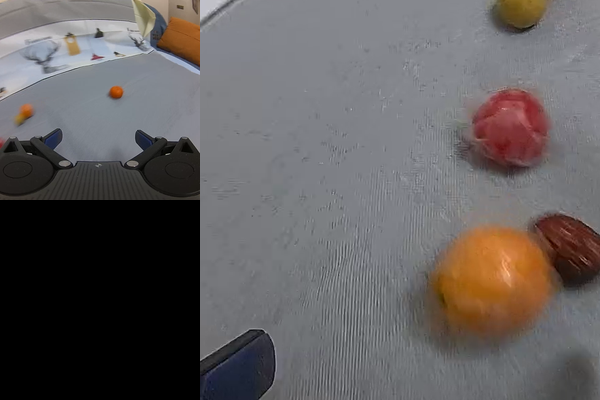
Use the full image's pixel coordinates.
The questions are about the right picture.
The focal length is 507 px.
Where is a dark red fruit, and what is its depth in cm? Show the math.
Position in the image: (574, 248)
Opposite edges: (554, 213), (594, 278)
Apparent size = √((594 - 554)² + (278 - 213)²) = 76 px
True size ≈ 2.6 cm
Depth = focal length × true size / apparent size = 507 × 2.6 / 76 = 17.3 cm
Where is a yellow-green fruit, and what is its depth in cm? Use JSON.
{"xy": [520, 0], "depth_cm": 23.6}
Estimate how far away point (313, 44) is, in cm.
25.7
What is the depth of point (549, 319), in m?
0.165
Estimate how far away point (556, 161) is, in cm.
19.7
